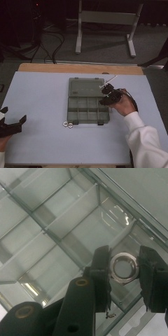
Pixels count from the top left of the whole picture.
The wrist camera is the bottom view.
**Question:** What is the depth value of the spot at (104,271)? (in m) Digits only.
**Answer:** 0.078

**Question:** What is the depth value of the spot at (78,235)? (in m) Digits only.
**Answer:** 0.174

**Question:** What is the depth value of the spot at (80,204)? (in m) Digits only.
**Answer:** 0.144

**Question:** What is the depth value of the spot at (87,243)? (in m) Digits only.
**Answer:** 0.171

